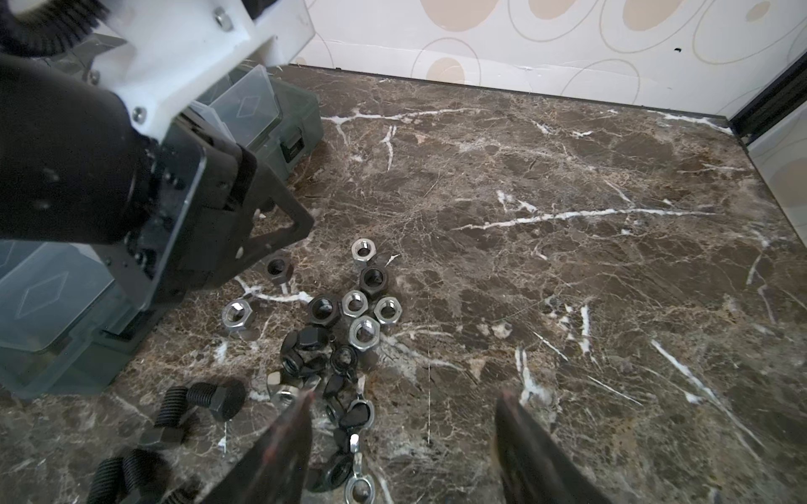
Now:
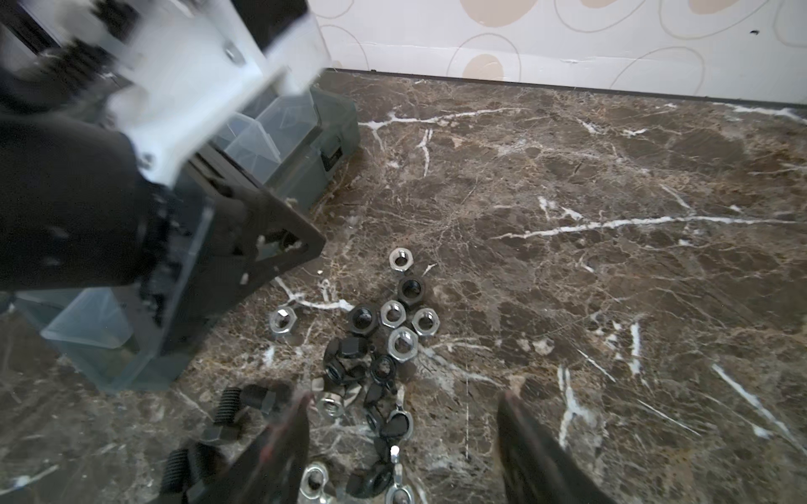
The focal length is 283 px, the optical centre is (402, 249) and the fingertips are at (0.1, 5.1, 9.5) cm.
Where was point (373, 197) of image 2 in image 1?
[335, 190]
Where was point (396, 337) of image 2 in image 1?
[357, 327]
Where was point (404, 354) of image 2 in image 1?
[365, 343]
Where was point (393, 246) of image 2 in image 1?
[356, 237]
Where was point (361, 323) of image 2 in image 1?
[321, 314]
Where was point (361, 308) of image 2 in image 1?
[321, 298]
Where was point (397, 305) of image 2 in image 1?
[359, 294]
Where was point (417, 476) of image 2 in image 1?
[378, 465]
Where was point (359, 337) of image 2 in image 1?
[319, 327]
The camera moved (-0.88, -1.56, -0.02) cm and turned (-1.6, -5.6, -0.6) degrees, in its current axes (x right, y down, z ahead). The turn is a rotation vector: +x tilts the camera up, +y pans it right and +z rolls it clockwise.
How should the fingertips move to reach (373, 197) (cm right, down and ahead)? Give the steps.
In image 1: (335, 190)
Lens distortion: small
Corrected for the turn = (335, 190) rotated by (1.6, 5.6, 0.6) degrees = (364, 182)
Disparity in y = 182 − 197 = -15 px
Pixels from centre = 182 − 249 = -67 px
Depth = (focal length × move down − pixels from centre × move ahead) / disparity = (283 × (-1.56) − (-67) × (-0.02)) / (-15) = (-441.48 − 1.34) / (-15) = -442.82 / (-15) = 29.5 cm
Right of the camera ≈ -3.0 cm
Down from the camera ≈ -5.1 cm
From the fingertips = (right, down, depth) − fingertips = (-3.0, -5.1, 29.5) − (0.1, 5.1, 9.5) = (-3.1, -10.2, 20.0) cm
Between the fingers? no
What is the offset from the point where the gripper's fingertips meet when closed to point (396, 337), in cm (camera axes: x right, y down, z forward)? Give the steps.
In image 1: (357, 327)
Lens distortion: small
Corrected for the turn = (357, 327) rotated by (1.6, 5.6, 0.6) degrees = (384, 317)
Disparity in y = 317 − 337 = -20 px
Pixels from centre = 317 − 249 = 68 px
Depth = (focal length × move down − pixels from centre × move ahead) / disparity = (283 × (-1.56) − 68 × (-0.02)) / (-20) = (-441.48 − (-1.36)) / (-20) = -440.12 / (-20) = 22.0 cm
Right of the camera ≈ -0.5 cm
Down from the camera ≈ 6.3 cm
From the fingertips = (right, down, depth) − fingertips = (-0.5, 6.3, 22.0) − (0.1, 5.1, 9.5) = (-0.6, 1.2, 12.5) cm
Between the fingers? no
